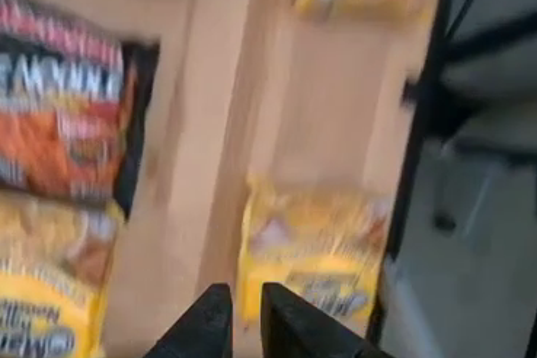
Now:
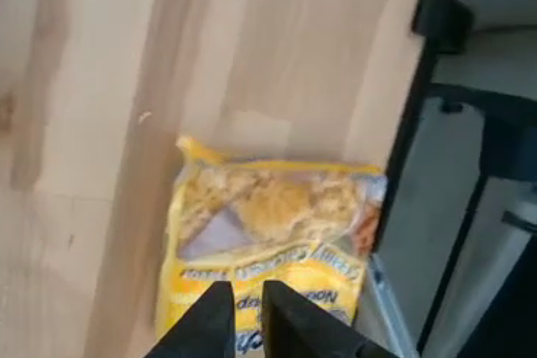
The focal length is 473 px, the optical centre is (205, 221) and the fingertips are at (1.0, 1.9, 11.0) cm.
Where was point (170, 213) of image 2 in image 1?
[243, 221]
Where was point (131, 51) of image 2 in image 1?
[219, 128]
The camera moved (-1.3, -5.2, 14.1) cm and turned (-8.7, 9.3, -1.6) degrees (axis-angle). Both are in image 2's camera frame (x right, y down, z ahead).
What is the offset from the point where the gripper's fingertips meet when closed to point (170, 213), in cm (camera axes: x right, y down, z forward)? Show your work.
In image 1: (243, 221)
Lens distortion: small
With the camera's turn undone = (243, 221) rotated by (8.7, -9.3, 1.6) degrees = (167, 148)
Parallax in y = 148 - 213 = -65 px
Pixels from centre = 148 - 221 = -73 px
Depth = (focal length * move down - pixels from centre * move ahead) / parallax = (473 * (-5.2) - (-73) * 14.1) / (-65) = (-2459.6 - (-1029.3)) / (-65) = -1430.3 / (-65) = 22.0 cm
Right of the camera = (x - centre x) * depth / focal length = (170 - 205) * 22.0 / 473 = -1.6 cm
Down from the camera = (y - centre y) * depth / focal length = (213 - 221) * 22.0 / 473 = -0.4 cm
From the fingertips = (right, down, depth) - fingertips = (-1.6, -0.4, 22.0) - (1.0, 1.9, 11.0) = (-2.6, -2.3, 11.0) cm
Between the fingers? no
